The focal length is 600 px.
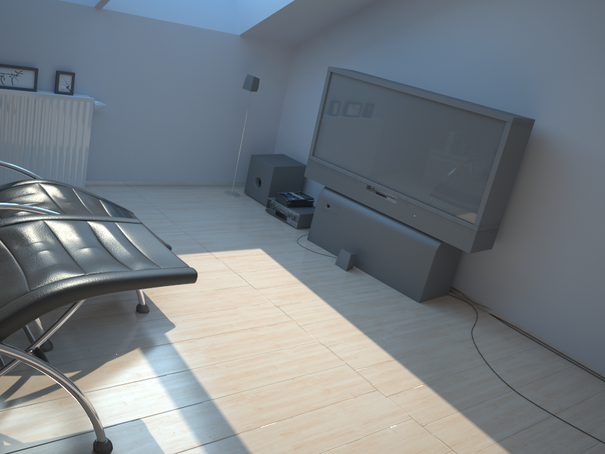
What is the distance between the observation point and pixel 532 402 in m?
3.37

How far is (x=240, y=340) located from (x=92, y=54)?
2.89 m

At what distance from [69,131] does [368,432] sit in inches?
137

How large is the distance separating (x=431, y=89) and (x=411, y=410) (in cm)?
271

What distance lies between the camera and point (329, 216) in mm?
4943

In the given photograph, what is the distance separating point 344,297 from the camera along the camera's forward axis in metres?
4.18

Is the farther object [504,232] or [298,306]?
[504,232]

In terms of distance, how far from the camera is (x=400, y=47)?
16.4 ft

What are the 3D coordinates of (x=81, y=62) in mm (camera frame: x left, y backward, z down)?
(1799, -4819, -1343)

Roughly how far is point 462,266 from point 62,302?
331 cm

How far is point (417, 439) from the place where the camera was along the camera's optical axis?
2830 mm

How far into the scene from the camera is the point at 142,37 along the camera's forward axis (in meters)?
5.05

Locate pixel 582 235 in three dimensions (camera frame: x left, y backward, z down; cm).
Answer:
(-183, -390, 5)

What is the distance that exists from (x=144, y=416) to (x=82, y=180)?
3.03 metres

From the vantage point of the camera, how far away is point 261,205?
578 cm

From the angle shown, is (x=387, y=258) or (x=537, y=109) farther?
(x=387, y=258)

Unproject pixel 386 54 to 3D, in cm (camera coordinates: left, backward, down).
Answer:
(-72, -512, -149)

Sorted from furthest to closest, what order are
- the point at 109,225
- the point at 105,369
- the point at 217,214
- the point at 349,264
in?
1. the point at 217,214
2. the point at 349,264
3. the point at 105,369
4. the point at 109,225

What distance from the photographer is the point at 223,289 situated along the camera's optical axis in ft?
12.7

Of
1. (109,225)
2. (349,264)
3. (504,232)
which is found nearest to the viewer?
(109,225)

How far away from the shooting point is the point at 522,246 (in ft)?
13.9

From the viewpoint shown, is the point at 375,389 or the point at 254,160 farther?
the point at 254,160

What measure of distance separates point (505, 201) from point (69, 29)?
3568 millimetres
